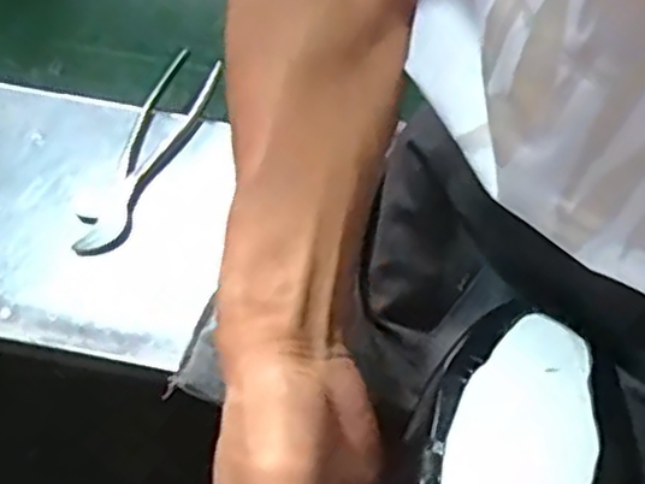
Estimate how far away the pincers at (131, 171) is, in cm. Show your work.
Edge pixels: (218, 59), (96, 256)
True span ≈ 19.1 cm
Span in the image = √((218 - 96)² + (256 - 59)²) = 232 px
Focal length ≈ 820 px
Depth = focal length × true span / span in the image = 820 × 19.1 / 232 = 67.5 cm
